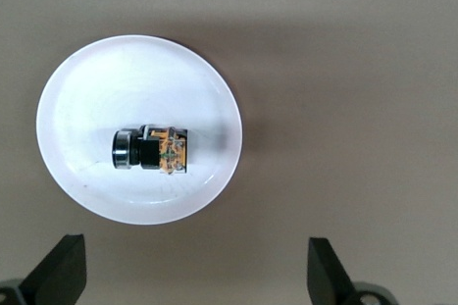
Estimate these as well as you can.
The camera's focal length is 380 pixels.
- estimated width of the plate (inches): 7.2
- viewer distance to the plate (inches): 13.5
